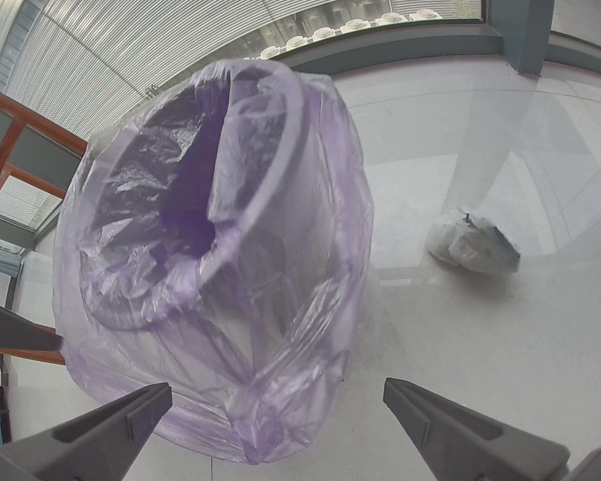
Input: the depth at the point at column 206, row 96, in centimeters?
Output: approx. 19.3 centimeters
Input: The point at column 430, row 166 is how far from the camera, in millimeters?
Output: approx. 331 millimeters
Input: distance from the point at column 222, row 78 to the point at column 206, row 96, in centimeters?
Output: approx. 2.6 centimeters
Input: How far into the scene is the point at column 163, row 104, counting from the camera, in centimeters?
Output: approx. 20.2 centimeters
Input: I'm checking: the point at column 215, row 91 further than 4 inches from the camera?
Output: yes
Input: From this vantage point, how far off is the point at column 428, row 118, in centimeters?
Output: approx. 36.6 centimeters
